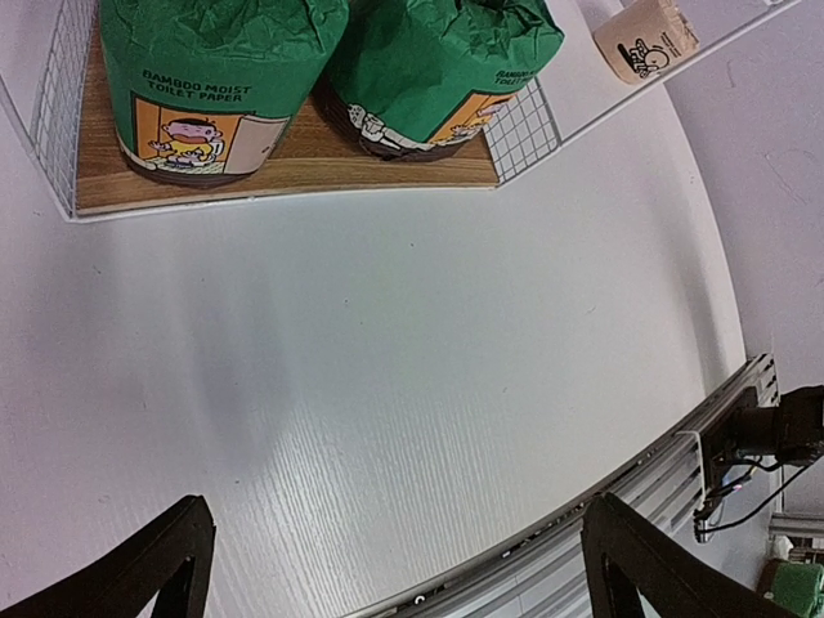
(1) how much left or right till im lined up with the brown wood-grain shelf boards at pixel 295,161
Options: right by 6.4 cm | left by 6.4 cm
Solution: left by 6.4 cm
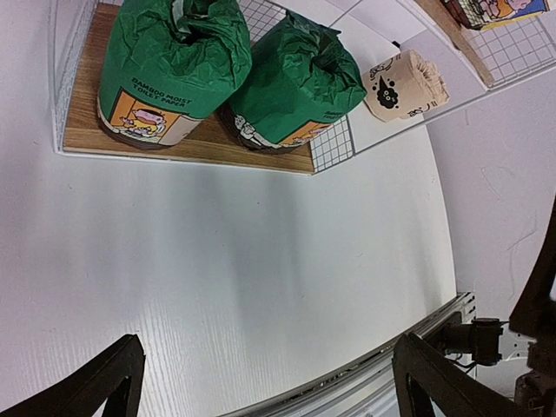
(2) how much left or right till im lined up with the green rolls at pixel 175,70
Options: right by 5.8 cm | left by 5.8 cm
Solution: left by 5.8 cm
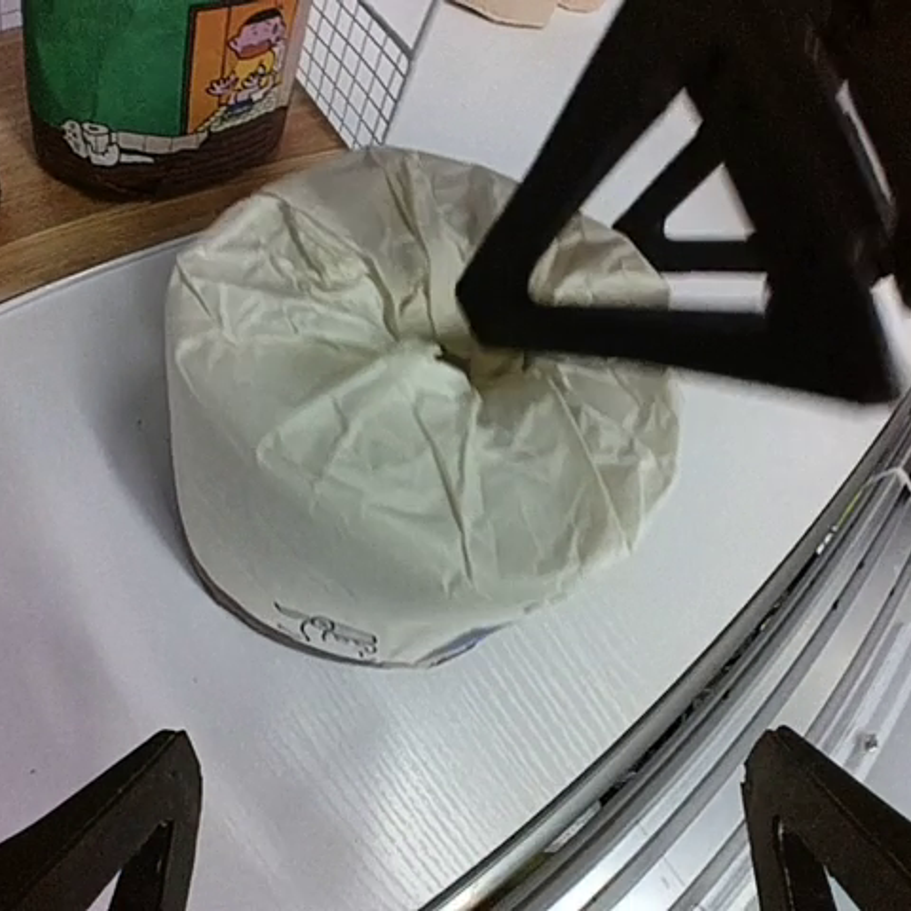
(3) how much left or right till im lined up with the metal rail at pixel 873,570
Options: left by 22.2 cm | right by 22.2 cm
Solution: right by 22.2 cm
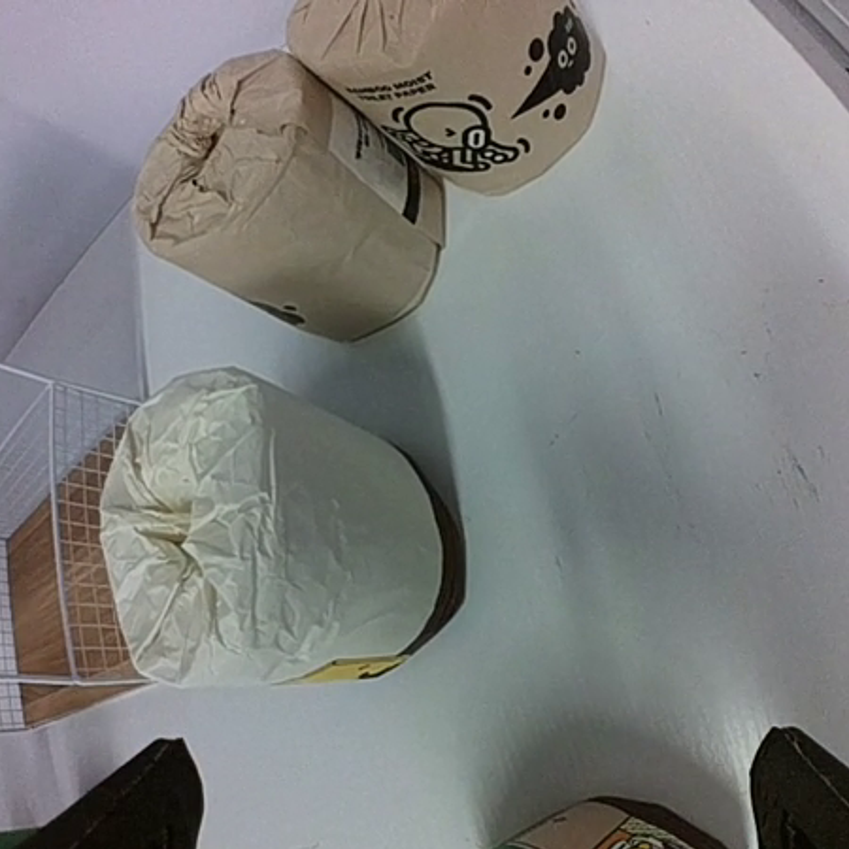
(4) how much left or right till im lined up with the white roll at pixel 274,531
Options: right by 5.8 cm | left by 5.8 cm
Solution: left by 5.8 cm
